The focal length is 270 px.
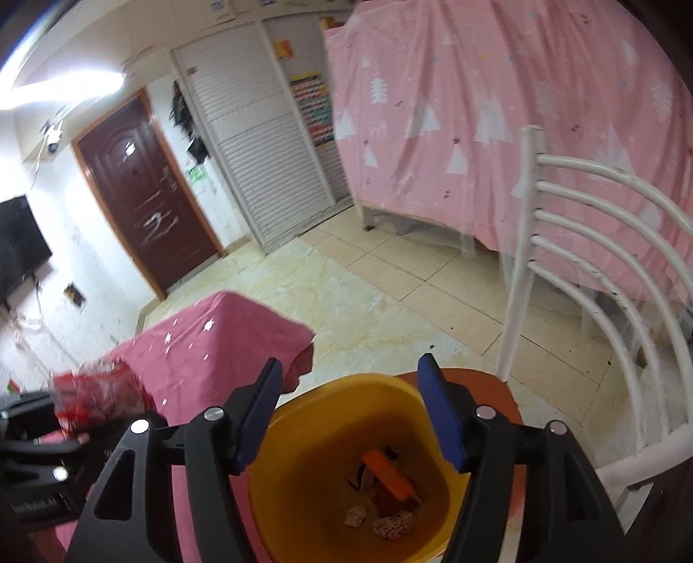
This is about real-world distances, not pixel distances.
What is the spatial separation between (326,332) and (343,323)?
0.322ft

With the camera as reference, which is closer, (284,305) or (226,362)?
(226,362)

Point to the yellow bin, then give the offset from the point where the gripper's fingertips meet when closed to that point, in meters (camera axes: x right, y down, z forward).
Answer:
(303, 498), offset (-0.065, 0.259, 0.172)

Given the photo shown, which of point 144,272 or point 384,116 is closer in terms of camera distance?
point 384,116

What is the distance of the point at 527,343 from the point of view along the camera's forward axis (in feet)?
2.90

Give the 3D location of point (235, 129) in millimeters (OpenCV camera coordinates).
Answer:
(-848, -1255, 1601)

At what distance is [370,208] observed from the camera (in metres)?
1.87

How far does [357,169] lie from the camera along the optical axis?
1581mm

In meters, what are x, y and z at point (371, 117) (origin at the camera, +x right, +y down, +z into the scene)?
(0.134, -0.999, 1.246)

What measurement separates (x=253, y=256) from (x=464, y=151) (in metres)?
1.93

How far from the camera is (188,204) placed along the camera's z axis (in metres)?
2.17

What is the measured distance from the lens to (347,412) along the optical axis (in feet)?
1.05

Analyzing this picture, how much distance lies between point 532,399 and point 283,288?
5.015 feet

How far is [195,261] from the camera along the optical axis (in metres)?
2.44

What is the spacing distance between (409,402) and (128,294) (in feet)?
9.74

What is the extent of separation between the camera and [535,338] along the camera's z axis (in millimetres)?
882

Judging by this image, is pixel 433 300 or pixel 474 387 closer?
pixel 474 387

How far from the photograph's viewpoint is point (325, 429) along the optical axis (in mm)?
322
